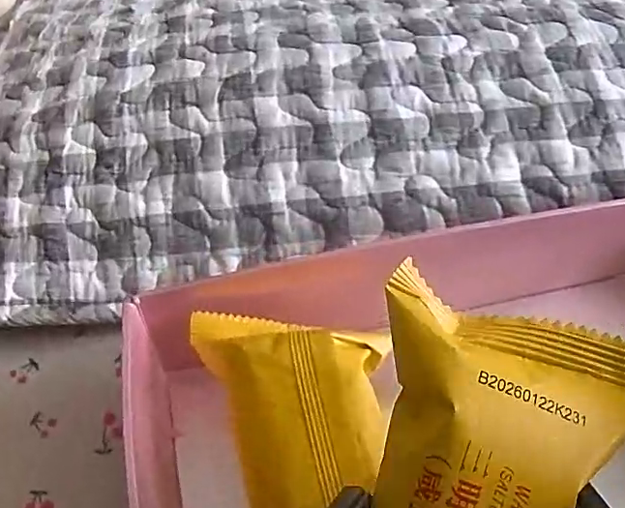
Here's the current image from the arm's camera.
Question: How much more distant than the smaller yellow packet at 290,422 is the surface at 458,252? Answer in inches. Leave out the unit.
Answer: 2.2

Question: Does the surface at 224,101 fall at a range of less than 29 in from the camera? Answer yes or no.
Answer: Yes

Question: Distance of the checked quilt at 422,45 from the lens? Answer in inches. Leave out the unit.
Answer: 13.0

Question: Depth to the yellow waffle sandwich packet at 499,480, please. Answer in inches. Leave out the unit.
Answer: 4.8

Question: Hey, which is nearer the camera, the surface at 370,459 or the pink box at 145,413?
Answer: surface at 370,459

